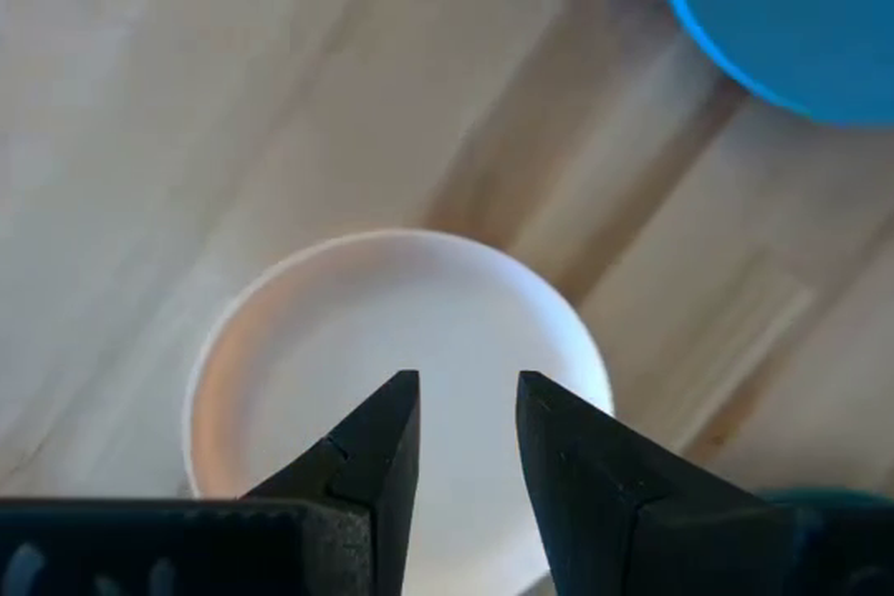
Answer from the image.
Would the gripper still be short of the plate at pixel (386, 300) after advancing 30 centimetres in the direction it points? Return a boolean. False
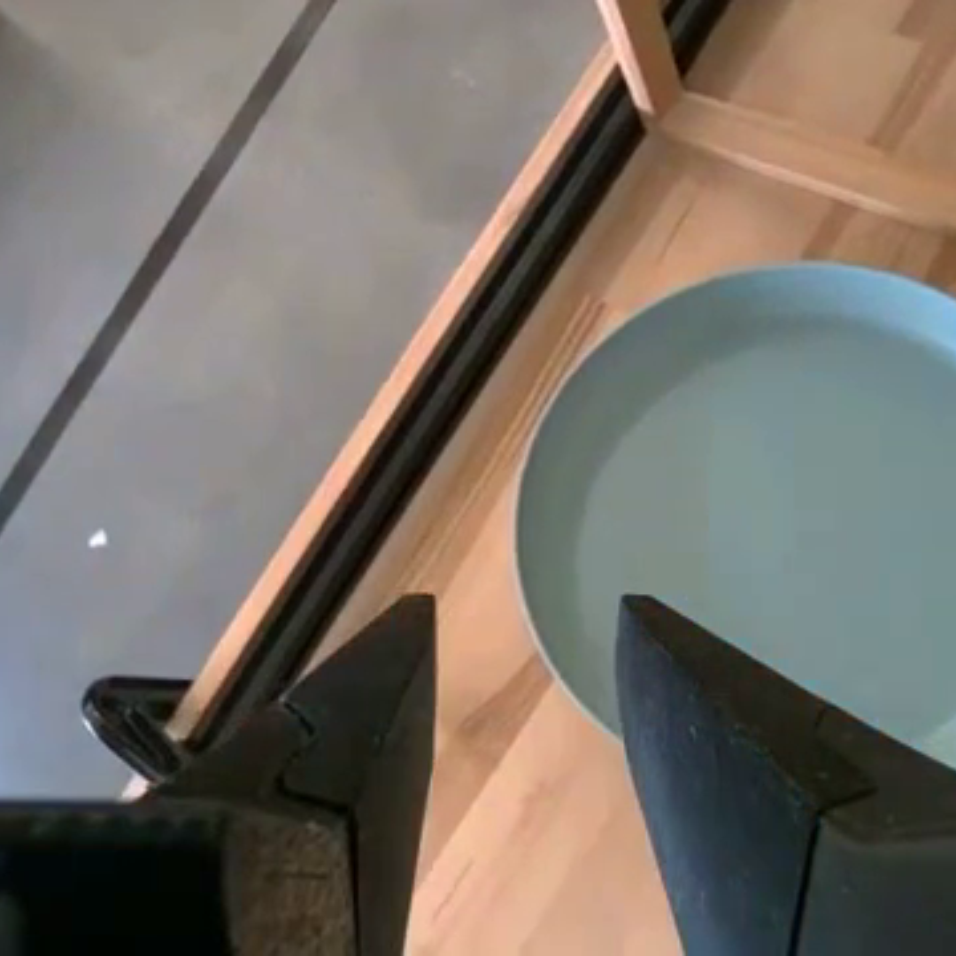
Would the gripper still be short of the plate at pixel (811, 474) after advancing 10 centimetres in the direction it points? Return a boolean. True
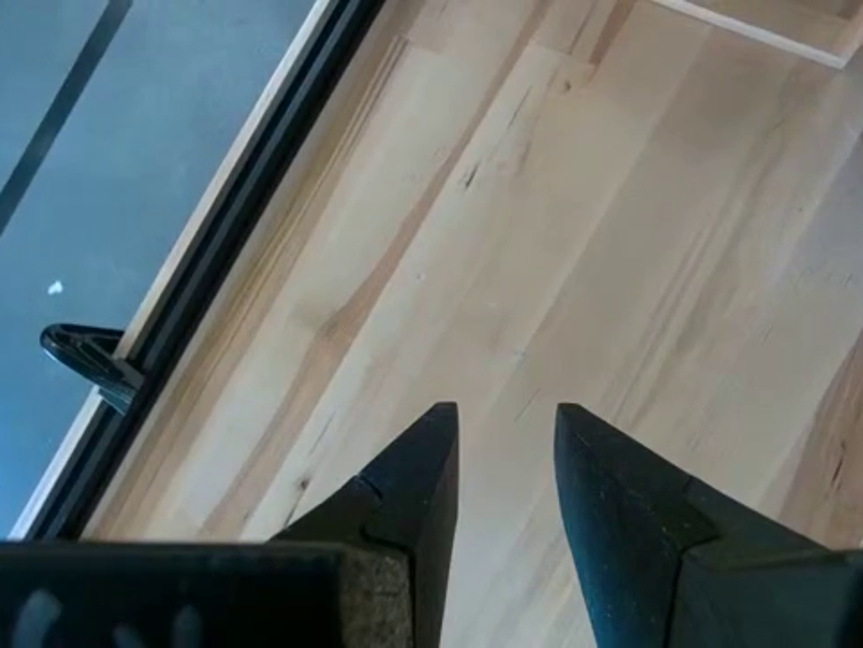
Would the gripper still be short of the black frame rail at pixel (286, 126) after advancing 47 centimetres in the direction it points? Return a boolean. False
